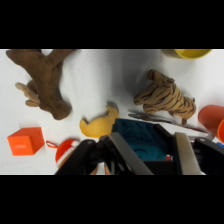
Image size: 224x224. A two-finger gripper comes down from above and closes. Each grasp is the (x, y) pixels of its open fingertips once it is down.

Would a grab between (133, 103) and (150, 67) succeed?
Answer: No

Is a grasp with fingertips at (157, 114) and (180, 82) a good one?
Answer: Yes

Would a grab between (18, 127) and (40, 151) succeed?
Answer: Yes

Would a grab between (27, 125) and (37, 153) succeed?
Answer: Yes

